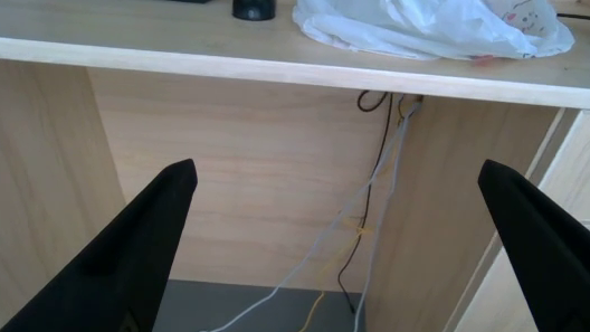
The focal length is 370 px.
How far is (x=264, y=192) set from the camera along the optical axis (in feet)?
3.103

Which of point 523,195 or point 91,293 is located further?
point 523,195

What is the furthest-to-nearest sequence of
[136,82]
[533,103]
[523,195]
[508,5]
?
[136,82]
[508,5]
[533,103]
[523,195]

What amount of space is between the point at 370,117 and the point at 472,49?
0.505m

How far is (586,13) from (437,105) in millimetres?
264

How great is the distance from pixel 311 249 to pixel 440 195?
53.2cm

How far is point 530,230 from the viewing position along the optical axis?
9.7cm

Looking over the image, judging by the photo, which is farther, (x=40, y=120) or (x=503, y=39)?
(x=40, y=120)

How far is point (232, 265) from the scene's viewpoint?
43.44 inches

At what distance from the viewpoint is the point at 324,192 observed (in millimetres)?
930

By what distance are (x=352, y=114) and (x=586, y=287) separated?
0.754 metres

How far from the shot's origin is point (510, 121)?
0.415m

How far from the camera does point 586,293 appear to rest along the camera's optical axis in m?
0.074

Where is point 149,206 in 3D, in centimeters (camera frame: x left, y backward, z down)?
(4.0, -10.2, 1.1)

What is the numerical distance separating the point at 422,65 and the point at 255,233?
77.8 cm

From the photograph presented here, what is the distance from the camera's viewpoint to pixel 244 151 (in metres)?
0.883

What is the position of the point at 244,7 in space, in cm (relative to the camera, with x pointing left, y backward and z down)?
(5.7, -42.2, -17.7)

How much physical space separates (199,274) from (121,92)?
59.9 centimetres

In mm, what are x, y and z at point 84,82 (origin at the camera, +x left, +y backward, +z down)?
(440, -787, -173)

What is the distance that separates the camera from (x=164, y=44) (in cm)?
35.5

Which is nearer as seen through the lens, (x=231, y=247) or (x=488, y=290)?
(x=488, y=290)

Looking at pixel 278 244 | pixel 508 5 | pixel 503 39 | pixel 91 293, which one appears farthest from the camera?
pixel 278 244

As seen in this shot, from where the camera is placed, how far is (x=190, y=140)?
34.42 inches
